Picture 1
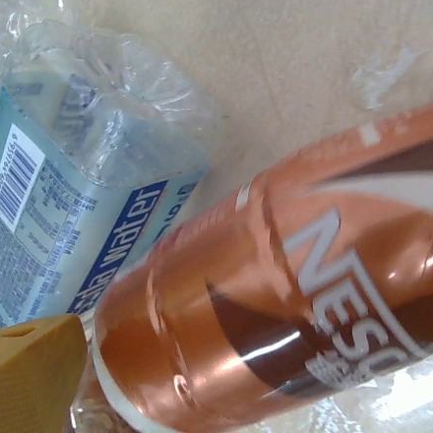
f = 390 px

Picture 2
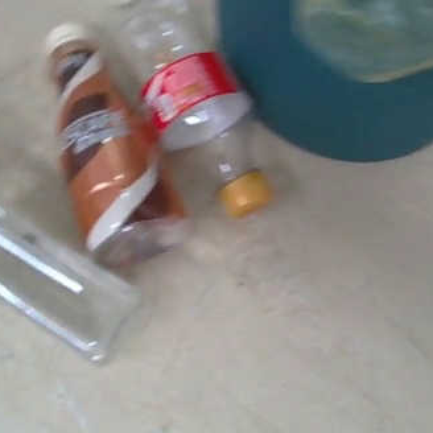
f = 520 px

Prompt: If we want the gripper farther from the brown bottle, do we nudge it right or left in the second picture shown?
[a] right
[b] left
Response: a

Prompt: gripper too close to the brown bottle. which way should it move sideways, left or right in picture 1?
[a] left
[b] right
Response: a

